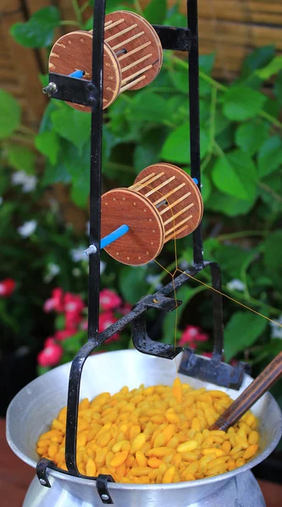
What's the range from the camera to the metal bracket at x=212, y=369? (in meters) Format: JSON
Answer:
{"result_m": 1.65}
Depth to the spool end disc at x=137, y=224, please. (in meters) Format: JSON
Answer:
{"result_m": 1.38}
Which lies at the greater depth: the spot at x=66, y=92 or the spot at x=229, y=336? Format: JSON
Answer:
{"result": "spot at x=229, y=336"}
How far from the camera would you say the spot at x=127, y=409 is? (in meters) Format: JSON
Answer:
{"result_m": 1.58}
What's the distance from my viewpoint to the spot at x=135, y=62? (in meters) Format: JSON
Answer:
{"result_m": 1.38}
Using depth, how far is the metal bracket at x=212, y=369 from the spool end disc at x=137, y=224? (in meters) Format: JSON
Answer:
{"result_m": 0.38}
